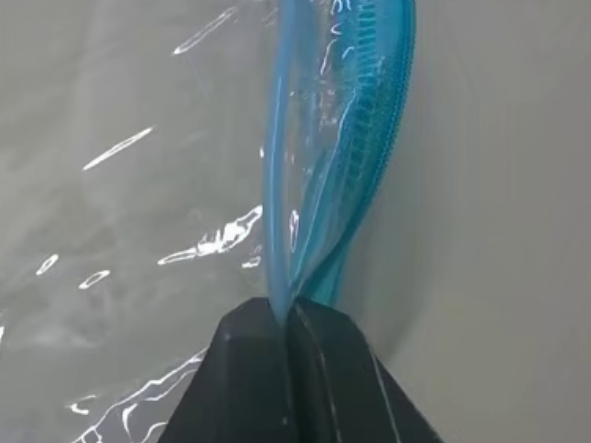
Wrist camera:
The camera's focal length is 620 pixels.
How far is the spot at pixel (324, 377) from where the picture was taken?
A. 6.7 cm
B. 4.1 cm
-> A
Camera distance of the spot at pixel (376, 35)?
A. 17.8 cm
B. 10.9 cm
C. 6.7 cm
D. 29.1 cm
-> B
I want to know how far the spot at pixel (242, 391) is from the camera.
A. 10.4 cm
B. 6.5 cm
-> B
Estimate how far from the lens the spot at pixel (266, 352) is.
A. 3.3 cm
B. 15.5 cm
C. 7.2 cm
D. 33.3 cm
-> C
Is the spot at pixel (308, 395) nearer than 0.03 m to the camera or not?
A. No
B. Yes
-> A
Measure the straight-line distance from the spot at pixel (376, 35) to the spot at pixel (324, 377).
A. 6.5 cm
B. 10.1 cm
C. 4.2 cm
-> A
